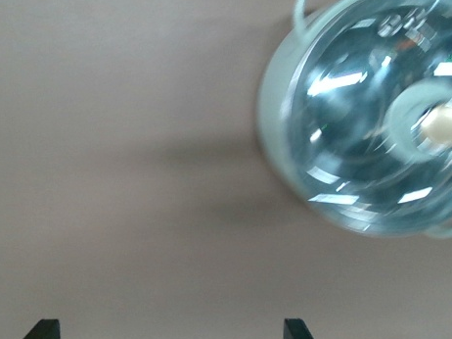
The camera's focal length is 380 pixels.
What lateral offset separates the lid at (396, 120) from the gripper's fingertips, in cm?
For the lid at (396, 120): 18.4 centimeters right.
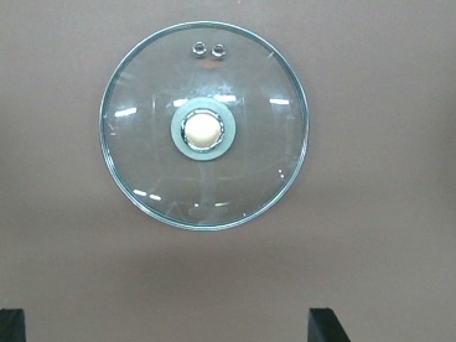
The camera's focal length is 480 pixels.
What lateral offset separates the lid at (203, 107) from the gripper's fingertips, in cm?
For the lid at (203, 107): 1.5 centimeters right.
